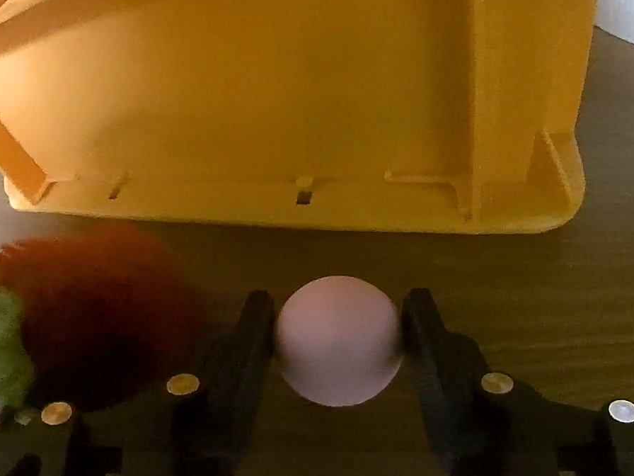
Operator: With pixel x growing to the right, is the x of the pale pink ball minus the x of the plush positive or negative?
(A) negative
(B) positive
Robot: (B)
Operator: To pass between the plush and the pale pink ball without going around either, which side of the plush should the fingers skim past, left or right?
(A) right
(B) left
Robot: (A)
